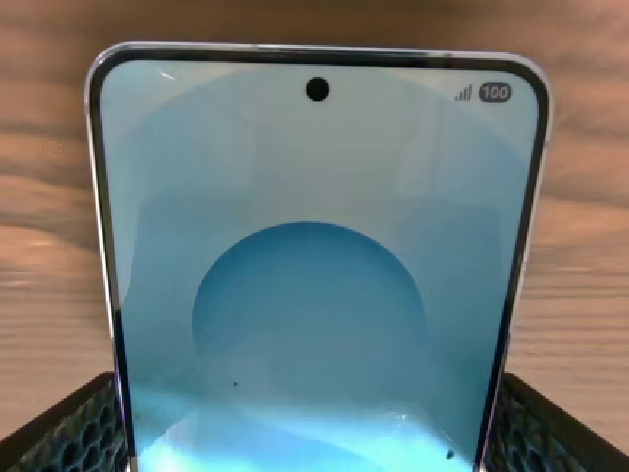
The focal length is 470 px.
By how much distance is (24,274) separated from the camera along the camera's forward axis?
11.4 centimetres

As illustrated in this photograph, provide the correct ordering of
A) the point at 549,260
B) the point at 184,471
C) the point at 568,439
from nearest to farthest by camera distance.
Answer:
the point at 568,439
the point at 184,471
the point at 549,260

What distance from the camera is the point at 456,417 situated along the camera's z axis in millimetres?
89

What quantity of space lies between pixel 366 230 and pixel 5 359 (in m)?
0.10

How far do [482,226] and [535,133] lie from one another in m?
0.02

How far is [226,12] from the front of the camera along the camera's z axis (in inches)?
4.02

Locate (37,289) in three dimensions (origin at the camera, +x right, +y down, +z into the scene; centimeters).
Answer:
(-6.9, 1.3, 11.5)

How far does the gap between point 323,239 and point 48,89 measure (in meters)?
0.07

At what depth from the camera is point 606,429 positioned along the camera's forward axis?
0.425 ft

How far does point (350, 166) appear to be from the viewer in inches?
2.96

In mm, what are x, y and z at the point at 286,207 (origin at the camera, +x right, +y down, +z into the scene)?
(-5, -5, 77)

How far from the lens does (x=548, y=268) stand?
11.8 centimetres

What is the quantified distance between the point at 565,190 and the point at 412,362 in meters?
0.06

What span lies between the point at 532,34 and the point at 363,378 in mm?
83

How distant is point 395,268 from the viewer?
0.08 metres

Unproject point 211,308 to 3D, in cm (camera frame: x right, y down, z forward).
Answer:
(-1.8, 1.3, 8.2)

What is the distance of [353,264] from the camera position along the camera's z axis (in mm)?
80

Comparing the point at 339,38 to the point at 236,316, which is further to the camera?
the point at 339,38

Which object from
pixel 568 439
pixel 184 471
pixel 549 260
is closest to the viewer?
pixel 568 439

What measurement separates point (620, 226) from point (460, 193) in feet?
0.21

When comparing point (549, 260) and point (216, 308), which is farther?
point (549, 260)

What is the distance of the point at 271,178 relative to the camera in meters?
0.07
